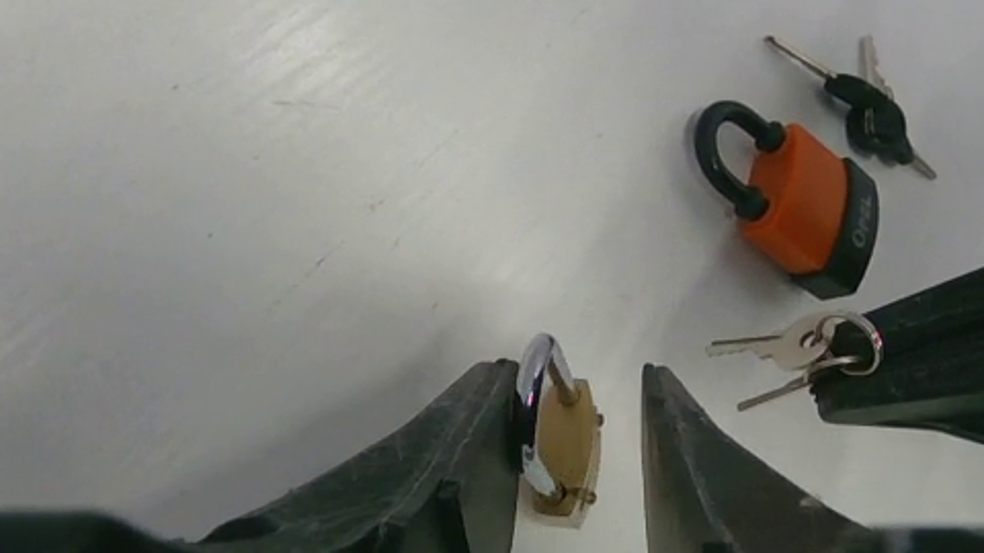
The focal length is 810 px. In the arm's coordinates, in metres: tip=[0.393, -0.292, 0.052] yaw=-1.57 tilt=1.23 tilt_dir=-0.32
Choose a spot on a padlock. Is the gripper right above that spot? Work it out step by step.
Padlock: at (560, 441)
Spot straight below the gripper: (460, 390)
Offset right in the picture: about 0.015 m
Offset up in the picture: about -0.011 m
Picture right, in the arm's axes = (cos(yaw), sin(yaw)) = (cos(-1.57), sin(-1.57)) = (0.001, -1.000)
Picture up, in the arm's axes = (-sin(yaw), cos(yaw)) = (1.000, 0.001)
Move = offset right * picture right + offset up * picture up = 0.015 * (0.001, -1.000) + (-0.011) * (1.000, 0.001) = (-0.011, -0.015) m
Target = tip + move = (0.393, -0.292) + (-0.011, -0.015) = (0.382, -0.307) m
Distance to move = sqrt((-0.011)^2 + (-0.015)^2) = 0.019 m
Lined up (within 0.02 m)? 0.019 < 0.02, so yes
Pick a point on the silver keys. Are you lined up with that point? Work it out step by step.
Silver keys: at (784, 345)
Spot straight below the gripper: (460, 390)
Offset right in the picture: about 0.047 m
Offset up in the picture: about 0.009 m
Picture right, in the arm's axes = (cos(yaw), sin(yaw)) = (cos(-1.57), sin(-1.57)) = (0.001, -1.000)
Picture up, in the arm's axes = (-sin(yaw), cos(yaw)) = (1.000, 0.001)
Move = offset right * picture right + offset up * picture up = 0.047 * (0.001, -1.000) + 0.009 * (1.000, 0.001) = (0.009, -0.047) m
Target = tip + move = (0.393, -0.292) + (0.009, -0.047) = (0.402, -0.339) m
Distance to move = sqrt(0.009^2 + (-0.047)^2) = 0.048 m
Lined up (within 0.02 m)? 0.048 >= 0.02, so no
